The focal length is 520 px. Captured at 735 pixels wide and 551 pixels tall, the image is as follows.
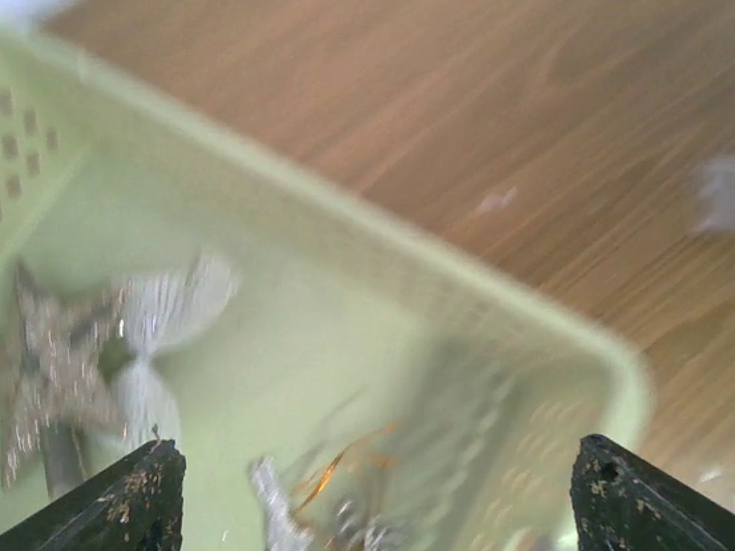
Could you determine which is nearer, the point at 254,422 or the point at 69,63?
the point at 69,63

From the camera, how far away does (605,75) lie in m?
0.287

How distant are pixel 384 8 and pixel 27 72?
0.188 metres

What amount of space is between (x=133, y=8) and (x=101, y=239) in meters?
0.148

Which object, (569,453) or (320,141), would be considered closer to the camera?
(569,453)

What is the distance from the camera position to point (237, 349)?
251 millimetres

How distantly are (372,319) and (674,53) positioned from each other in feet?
0.741

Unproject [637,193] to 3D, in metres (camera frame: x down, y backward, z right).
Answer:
(-0.043, -0.267, 0.140)

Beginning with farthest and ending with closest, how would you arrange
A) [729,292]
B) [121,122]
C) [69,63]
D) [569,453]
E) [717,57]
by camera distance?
[717,57] > [729,292] > [121,122] > [69,63] > [569,453]

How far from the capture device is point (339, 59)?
29.6 cm

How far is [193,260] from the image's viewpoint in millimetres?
262

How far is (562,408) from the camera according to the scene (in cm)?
19.7

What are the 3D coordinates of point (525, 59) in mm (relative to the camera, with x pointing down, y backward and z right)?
(-121, -292, 89)

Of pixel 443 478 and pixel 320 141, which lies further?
pixel 320 141

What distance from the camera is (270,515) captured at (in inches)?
9.04

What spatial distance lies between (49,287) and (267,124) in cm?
14.0

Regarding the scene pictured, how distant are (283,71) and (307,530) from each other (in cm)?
23.9

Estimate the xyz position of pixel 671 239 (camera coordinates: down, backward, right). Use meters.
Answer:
(-0.018, -0.260, 0.154)

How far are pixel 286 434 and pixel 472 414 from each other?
0.087 m

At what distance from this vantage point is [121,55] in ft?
0.995

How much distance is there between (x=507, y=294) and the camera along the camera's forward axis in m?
0.171

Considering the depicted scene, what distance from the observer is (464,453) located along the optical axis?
236 millimetres

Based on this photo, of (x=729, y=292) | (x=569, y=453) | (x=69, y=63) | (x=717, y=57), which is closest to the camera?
(x=569, y=453)
